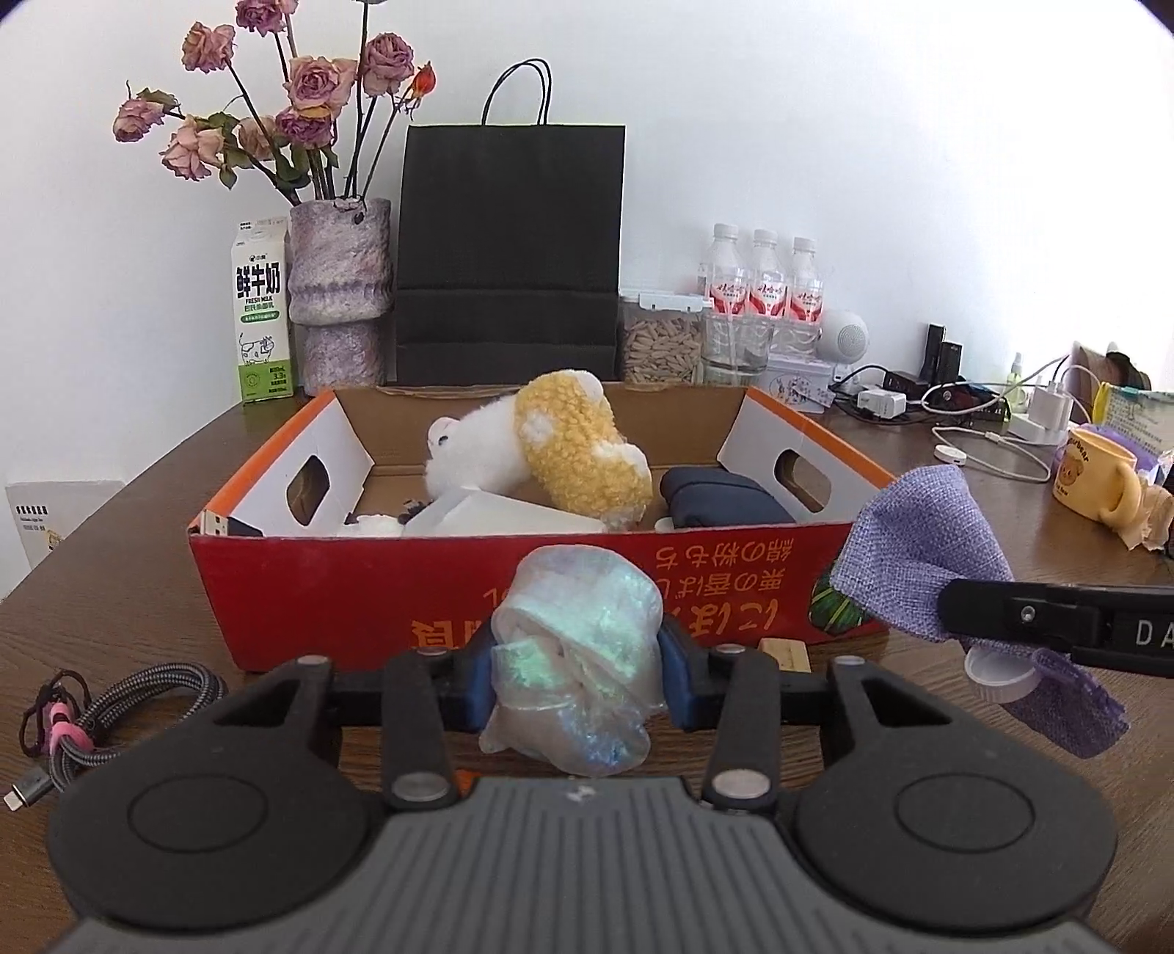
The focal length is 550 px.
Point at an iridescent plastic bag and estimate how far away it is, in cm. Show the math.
Position in the image: (577, 654)
Endpoints: (493, 652), (659, 667)
Size in the image = sqrt((659 - 493)^2 + (667 - 652)^2) = 167 px
Actual size ≈ 3.9 cm
Distance from the camera = focal length * actual size / size in the image = 550 * 3.9 / 167 = 12.8 cm
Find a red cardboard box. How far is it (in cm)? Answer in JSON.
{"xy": [287, 588], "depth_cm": 18.2}
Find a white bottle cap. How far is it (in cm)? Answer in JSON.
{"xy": [1000, 677], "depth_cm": 13.0}
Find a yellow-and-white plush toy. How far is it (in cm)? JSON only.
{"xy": [556, 432], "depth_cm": 30.1}
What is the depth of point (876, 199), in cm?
66.8
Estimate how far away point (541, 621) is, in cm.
12.2
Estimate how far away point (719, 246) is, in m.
0.655
